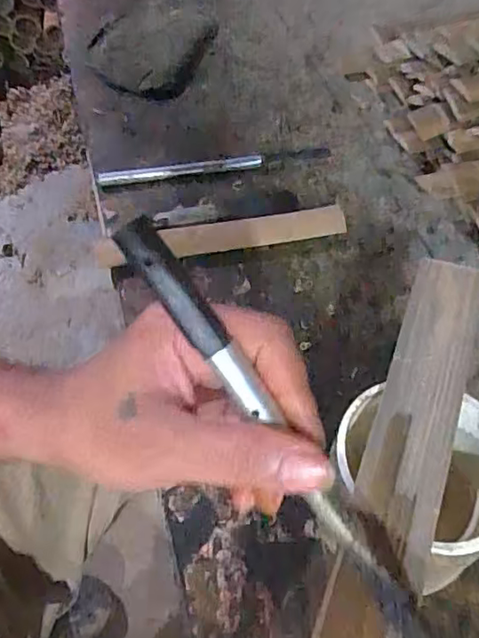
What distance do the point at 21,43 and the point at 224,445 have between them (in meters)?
1.455

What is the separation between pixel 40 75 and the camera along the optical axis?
4.566 ft

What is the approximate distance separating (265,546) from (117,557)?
53.8 cm

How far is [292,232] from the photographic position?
0.528 metres

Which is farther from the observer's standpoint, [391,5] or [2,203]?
[2,203]

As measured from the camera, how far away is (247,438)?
0.205 metres

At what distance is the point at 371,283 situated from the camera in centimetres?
50.7

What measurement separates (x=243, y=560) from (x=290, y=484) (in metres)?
0.209

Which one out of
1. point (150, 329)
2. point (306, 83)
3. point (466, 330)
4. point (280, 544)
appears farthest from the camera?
point (306, 83)

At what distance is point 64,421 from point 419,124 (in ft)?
1.611

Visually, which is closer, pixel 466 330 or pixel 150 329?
pixel 150 329

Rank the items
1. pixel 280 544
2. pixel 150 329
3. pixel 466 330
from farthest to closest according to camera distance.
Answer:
pixel 280 544, pixel 466 330, pixel 150 329

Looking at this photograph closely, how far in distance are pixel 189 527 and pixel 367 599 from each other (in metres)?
0.164

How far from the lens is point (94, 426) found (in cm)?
21.8

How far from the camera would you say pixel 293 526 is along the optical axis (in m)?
0.397

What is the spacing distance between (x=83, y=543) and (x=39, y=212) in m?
0.866

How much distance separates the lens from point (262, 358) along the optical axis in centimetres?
21.5

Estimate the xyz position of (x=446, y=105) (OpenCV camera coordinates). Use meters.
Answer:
(0.199, -0.207, 0.541)

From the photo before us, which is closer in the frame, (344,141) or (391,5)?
(344,141)

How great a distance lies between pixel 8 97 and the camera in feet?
4.599

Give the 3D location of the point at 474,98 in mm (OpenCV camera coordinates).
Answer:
(215, -204, 516)

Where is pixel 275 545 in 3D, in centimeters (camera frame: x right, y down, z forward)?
(2.4, 15.5, 39.2)

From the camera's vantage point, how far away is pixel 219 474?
8.16 inches
